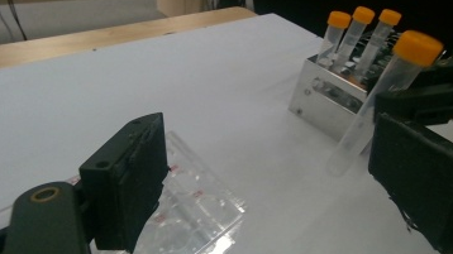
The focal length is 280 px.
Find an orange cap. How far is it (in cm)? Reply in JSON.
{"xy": [418, 47], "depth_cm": 14.0}
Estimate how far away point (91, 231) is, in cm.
6.5
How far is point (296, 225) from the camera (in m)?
0.235
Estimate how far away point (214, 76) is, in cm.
38.9
